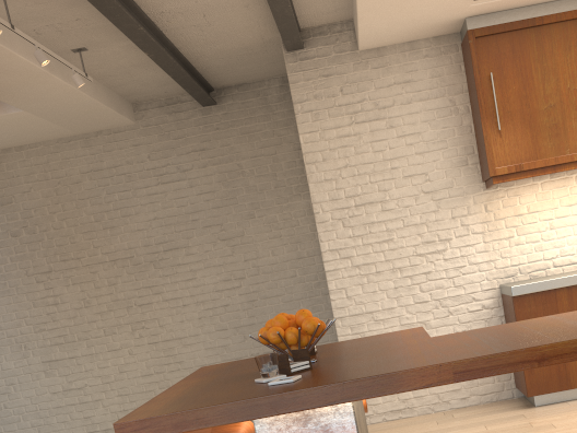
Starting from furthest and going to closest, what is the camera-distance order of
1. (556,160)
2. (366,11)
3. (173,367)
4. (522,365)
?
1. (173,367)
2. (556,160)
3. (366,11)
4. (522,365)

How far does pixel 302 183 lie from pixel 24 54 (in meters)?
3.27

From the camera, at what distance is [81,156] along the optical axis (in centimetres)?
934

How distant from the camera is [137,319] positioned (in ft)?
30.3

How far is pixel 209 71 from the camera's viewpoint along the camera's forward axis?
8.55 metres

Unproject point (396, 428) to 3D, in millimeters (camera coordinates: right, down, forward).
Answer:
(808, 1581, 7114)

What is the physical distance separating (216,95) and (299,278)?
179 cm

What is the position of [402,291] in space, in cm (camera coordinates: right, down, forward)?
(89, 57, 750)

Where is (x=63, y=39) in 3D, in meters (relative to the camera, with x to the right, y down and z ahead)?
(-1.45, -1.10, 6.89)

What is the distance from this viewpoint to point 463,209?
7491 millimetres

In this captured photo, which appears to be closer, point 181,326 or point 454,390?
point 454,390

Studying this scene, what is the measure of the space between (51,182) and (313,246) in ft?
8.08

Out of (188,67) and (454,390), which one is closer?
(454,390)

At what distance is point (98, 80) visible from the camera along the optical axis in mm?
8188

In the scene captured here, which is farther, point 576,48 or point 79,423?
point 79,423

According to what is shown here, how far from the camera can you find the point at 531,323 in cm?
382

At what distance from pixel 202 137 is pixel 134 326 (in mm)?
1858

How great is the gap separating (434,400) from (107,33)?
3520mm

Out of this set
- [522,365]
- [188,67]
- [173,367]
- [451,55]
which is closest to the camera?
[522,365]

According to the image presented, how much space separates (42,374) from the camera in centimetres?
929

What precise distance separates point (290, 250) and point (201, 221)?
0.86 meters

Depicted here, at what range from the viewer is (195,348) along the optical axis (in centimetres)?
918

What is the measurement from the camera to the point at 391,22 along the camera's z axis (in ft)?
22.6
